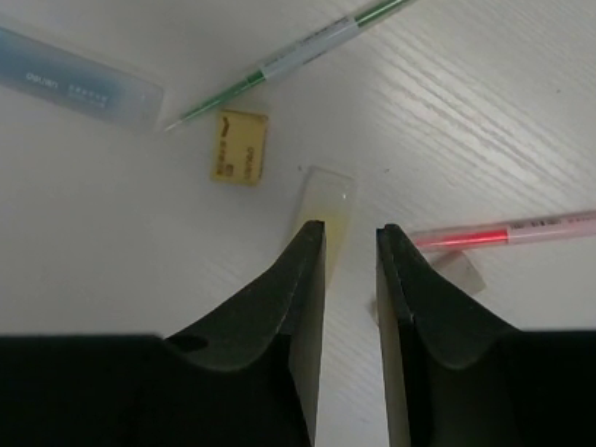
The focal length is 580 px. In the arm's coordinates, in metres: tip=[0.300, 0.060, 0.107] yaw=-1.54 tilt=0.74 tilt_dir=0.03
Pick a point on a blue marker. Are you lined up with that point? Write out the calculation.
Blue marker: pixel (22, 64)
Where the gripper would land, going straight down: (352, 166)
Error right in the picture ≈ -0.148 m
Error up in the picture ≈ 0.049 m
Picture right, in the arm's axes = (cos(yaw), sin(yaw)) = (cos(-1.54), sin(-1.54)) = (0.031, -1.000)
Picture up, in the arm's axes = (-sin(yaw), cos(yaw)) = (1.000, 0.031)
Move = error right * picture right + error up * picture up = -0.148 * (0.031, -1.000) + 0.049 * (1.000, 0.031) = (0.044, 0.150) m
Target = tip + move = (0.300, 0.060) + (0.044, 0.150) = (0.344, 0.210) m
Length of the move = sqrt(0.044^2 + 0.150^2) = 0.156 m
Lined up (within 0.02 m)? 0.156 >= 0.02, so no
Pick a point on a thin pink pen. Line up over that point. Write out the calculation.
Thin pink pen: pixel (554, 224)
Where the gripper would land, going straight down: (352, 166)
Error right in the picture ≈ 0.097 m
Error up in the picture ≈ -0.029 m
Picture right, in the arm's axes = (cos(yaw), sin(yaw)) = (cos(-1.54), sin(-1.54)) = (0.031, -1.000)
Picture up, in the arm's axes = (-sin(yaw), cos(yaw)) = (1.000, 0.031)
Move = error right * picture right + error up * picture up = 0.097 * (0.031, -1.000) + (-0.029) * (1.000, 0.031) = (-0.026, -0.098) m
Target = tip + move = (0.300, 0.060) + (-0.026, -0.098) = (0.274, -0.038) m
Length of the move = sqrt((-0.026)^2 + (-0.098)^2) = 0.101 m
Lined up before the move (within 0.02 m)? 0.101 >= 0.02, so no
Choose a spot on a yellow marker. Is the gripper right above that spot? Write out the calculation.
Yellow marker: pixel (324, 197)
Where the gripper would land, going straight down: (352, 166)
Error right in the picture ≈ -0.014 m
Error up in the picture ≈ -0.015 m
Picture right, in the arm's axes = (cos(yaw), sin(yaw)) = (cos(-1.54), sin(-1.54)) = (0.031, -1.000)
Picture up, in the arm's axes = (-sin(yaw), cos(yaw)) = (1.000, 0.031)
Move = error right * picture right + error up * picture up = -0.014 * (0.031, -1.000) + (-0.015) * (1.000, 0.031) = (-0.015, 0.014) m
Target = tip + move = (0.300, 0.060) + (-0.015, 0.014) = (0.285, 0.074) m
Length of the move = sqrt((-0.015)^2 + 0.014^2) = 0.021 m
Lined up (within 0.02 m)? 0.021 >= 0.02, so no
